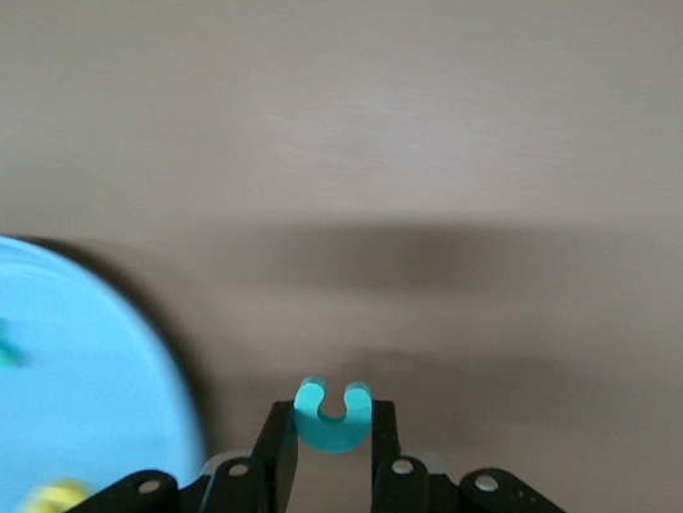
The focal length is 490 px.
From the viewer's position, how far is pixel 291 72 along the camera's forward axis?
20.6 cm

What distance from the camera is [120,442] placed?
9.03 inches

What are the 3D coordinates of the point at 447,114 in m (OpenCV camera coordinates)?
(0.044, -0.059, 0.200)

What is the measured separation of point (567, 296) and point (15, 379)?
0.254 metres

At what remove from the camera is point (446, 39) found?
0.641 ft

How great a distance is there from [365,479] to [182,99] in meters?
0.190

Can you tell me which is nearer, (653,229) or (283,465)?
(283,465)

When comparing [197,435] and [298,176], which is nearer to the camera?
[298,176]

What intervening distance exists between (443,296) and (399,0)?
12.4cm

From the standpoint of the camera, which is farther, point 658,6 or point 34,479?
point 34,479

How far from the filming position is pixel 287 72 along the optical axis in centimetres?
20.6

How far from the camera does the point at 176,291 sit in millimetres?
226

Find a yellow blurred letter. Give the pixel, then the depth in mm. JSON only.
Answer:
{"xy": [53, 499], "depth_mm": 237}

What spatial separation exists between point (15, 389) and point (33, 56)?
0.153 m

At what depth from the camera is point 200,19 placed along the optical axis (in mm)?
208

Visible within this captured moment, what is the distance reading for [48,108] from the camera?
0.222m

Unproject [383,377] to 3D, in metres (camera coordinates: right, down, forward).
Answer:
(0.019, 0.054, 0.220)

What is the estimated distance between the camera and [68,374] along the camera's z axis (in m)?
0.231
